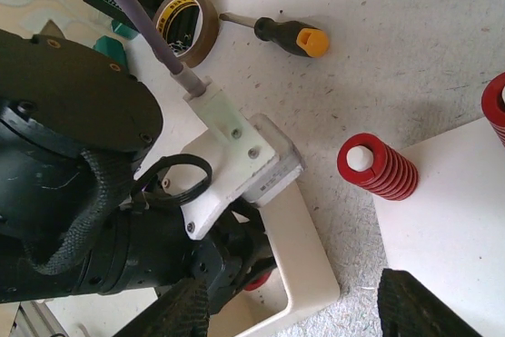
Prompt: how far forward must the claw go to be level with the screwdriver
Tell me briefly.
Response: Something like 257mm.

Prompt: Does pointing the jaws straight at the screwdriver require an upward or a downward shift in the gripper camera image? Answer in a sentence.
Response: It's up.

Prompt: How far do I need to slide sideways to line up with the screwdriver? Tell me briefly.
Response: 8mm to the right, more or less.

